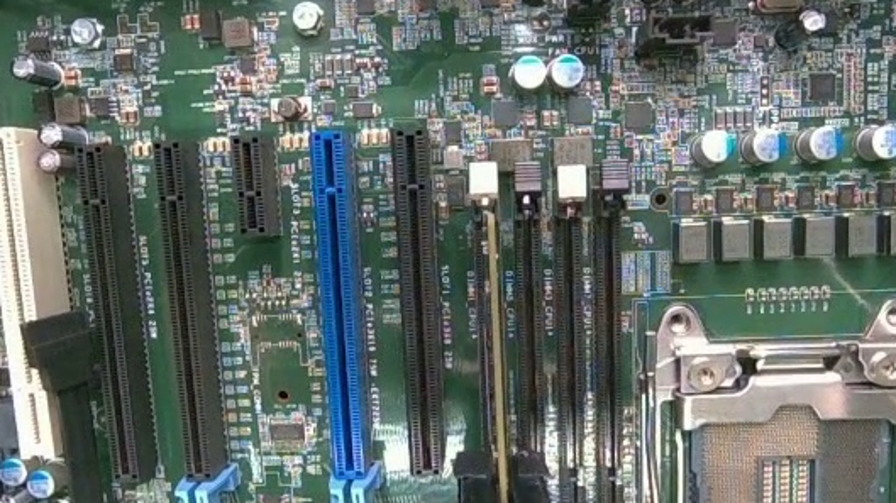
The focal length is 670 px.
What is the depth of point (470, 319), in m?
0.180
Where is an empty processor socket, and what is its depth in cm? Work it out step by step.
Pixel: (791, 469)
Opposite edges: (688, 484), (884, 491)
Size in pixels = sqrt((884 - 688)^2 + (491 - 484)^2) = 196 px
Real size: about 5.3 cm
Depth = focal length * real size / size in pixels = 670 * 5.3 / 196 = 18.1 cm
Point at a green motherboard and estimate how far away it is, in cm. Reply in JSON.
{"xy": [265, 73], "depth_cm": 17.5}
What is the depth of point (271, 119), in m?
0.176
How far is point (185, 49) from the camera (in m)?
0.175
